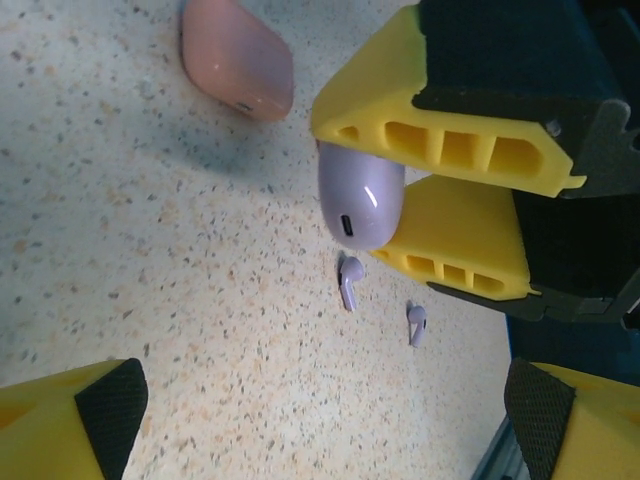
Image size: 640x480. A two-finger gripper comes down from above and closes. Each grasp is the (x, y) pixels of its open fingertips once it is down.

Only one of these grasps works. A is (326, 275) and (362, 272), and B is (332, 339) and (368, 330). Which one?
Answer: A

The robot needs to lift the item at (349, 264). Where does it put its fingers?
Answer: [[321, 280], [365, 270]]

